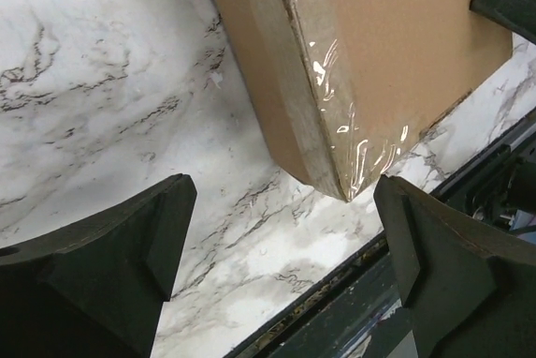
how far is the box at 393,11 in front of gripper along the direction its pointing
In the gripper's forward direction, the gap from the tips to the box at 393,11 measures 7.5 centimeters.
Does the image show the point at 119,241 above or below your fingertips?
The point at 119,241 appears below the fingertips in the image.
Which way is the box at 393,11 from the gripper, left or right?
Relative to my fingers, the box at 393,11 is on my right.
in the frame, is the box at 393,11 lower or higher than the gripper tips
In the frame, the box at 393,11 appears higher than the gripper tips.
